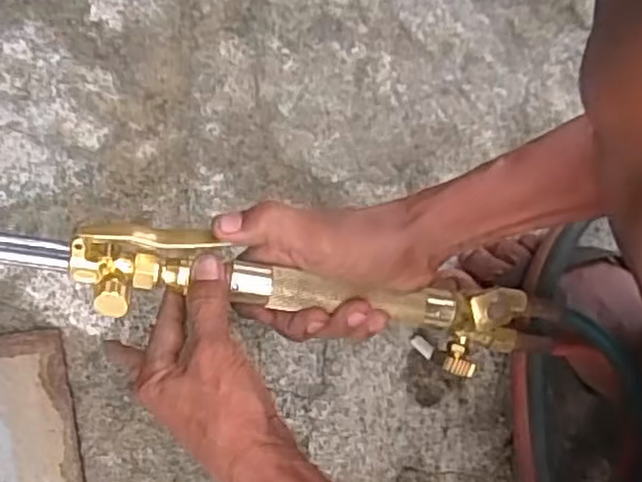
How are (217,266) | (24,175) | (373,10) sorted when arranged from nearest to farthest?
(217,266) < (24,175) < (373,10)

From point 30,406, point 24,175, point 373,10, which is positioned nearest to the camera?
point 30,406

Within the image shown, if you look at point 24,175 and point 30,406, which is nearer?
point 30,406

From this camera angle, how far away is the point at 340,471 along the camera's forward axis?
1.726 feet

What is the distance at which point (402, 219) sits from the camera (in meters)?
0.427

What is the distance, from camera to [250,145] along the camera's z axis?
58.4 centimetres

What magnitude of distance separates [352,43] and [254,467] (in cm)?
38.8

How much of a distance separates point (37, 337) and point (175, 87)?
23.4cm

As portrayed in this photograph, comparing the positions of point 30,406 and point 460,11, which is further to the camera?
point 460,11

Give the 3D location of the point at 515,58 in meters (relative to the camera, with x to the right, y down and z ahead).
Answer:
(0.151, -0.142, 0.636)

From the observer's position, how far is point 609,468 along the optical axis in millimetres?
551

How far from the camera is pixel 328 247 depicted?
16.11 inches

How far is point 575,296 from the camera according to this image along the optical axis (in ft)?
1.737

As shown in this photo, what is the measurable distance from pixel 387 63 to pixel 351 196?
11.6 centimetres

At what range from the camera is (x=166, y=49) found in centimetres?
59.3

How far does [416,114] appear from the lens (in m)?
0.612

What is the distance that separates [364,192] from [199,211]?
0.444ft

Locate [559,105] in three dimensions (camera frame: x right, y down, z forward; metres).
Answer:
(0.187, -0.103, 0.632)

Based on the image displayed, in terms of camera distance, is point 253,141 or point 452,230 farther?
point 253,141

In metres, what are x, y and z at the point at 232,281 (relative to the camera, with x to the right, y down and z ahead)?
(-0.057, 0.027, 0.433)

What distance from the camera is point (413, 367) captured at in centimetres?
55.9

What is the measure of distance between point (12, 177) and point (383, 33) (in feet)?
1.073

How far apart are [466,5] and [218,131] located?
0.231 metres
